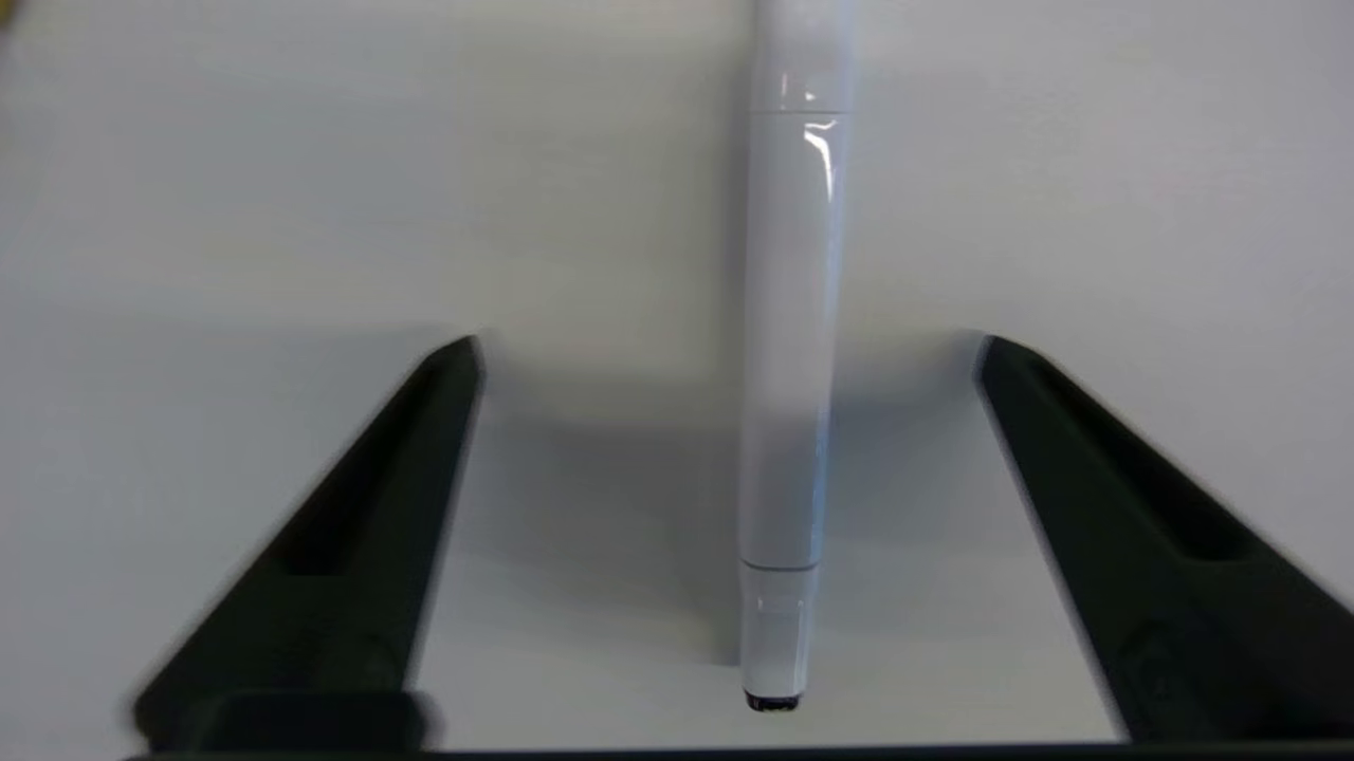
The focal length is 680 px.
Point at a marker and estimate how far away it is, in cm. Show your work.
Pixel: (801, 67)
Edge pixels: (744, 351), (833, 357)
Span in the image = √((833 - 744)² + (357 - 351)²) = 89 px
Physical span ≈ 1.6 cm
Distance = focal length × physical span / span in the image = 680 × 1.6 / 89 = 12.2 cm
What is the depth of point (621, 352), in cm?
13.4
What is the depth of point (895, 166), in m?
0.122
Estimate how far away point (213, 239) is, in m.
0.130
